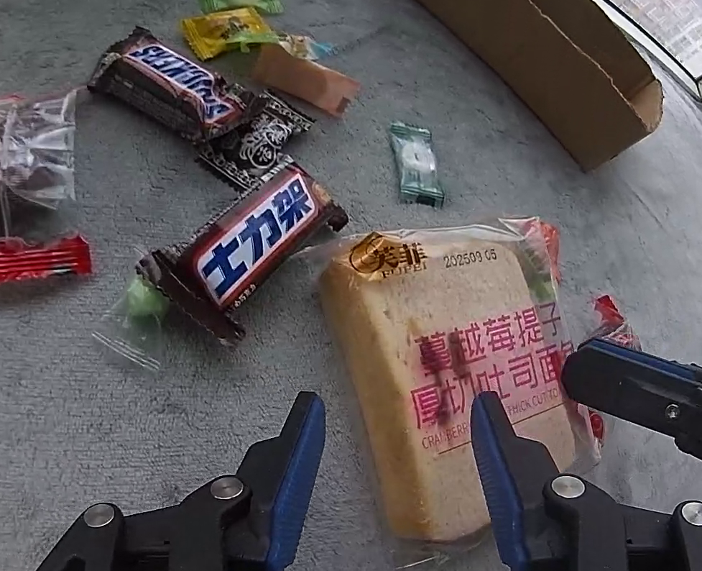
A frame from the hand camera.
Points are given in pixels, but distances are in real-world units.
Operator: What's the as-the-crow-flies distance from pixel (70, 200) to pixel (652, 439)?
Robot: ~33.8 cm
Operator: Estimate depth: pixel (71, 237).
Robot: ~12.5 cm
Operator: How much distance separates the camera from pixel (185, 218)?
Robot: ~15.6 cm
